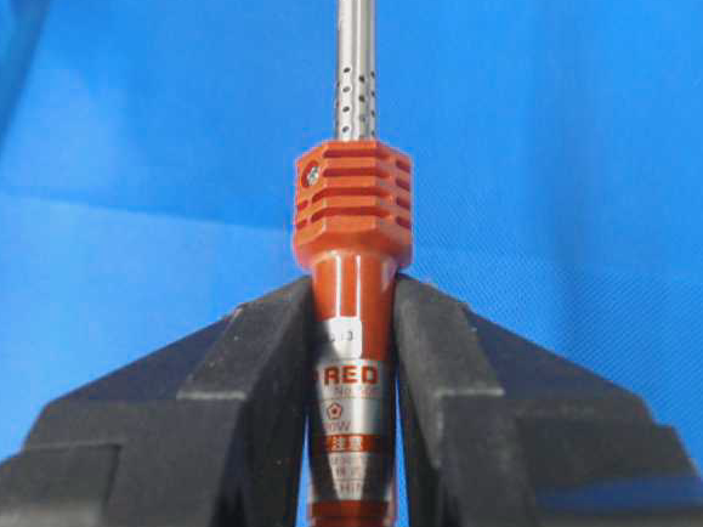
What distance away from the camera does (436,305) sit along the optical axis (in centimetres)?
12.4

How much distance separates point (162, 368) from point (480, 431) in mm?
40

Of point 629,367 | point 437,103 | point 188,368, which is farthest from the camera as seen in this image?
point 437,103

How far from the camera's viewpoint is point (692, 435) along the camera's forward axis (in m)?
0.211

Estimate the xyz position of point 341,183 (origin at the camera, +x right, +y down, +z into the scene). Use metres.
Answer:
(-0.002, -0.015, 0.149)

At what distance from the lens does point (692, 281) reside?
0.222m

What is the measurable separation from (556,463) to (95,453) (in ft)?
0.138

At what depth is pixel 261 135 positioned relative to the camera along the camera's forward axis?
10.24 inches

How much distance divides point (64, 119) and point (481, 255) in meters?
0.154

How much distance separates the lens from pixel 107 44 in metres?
0.284

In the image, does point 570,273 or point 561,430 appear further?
point 570,273

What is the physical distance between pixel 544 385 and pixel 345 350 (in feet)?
0.199

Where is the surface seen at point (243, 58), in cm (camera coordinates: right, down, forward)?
(-3.7, -7.0, 27.0)

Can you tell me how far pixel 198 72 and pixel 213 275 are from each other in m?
0.074

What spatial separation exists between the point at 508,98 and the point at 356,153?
110 millimetres

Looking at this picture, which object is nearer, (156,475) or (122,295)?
(156,475)

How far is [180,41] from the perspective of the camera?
277 mm

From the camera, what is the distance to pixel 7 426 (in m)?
0.249

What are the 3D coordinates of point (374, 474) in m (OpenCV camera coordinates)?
(0.004, 0.037, 0.137)

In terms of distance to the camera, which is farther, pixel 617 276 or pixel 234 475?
pixel 617 276

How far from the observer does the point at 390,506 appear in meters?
0.138

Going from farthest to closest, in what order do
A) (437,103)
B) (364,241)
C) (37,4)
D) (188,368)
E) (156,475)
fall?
(37,4), (437,103), (364,241), (188,368), (156,475)

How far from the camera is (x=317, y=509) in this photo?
137mm
